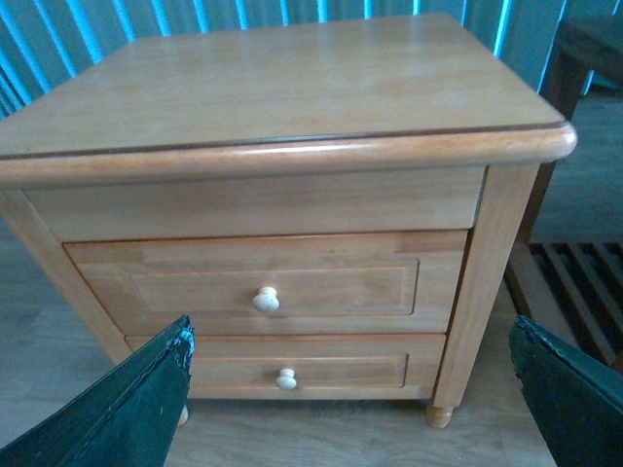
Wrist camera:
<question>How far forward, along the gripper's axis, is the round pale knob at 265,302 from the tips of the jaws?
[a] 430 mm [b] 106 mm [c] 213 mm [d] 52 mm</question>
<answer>c</answer>
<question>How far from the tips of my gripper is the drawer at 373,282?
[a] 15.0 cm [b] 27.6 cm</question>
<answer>b</answer>
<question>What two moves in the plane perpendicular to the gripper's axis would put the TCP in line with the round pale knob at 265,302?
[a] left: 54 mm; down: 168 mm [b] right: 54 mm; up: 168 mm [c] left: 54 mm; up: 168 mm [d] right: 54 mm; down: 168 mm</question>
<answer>a</answer>
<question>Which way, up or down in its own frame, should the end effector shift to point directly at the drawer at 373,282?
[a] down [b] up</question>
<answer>a</answer>
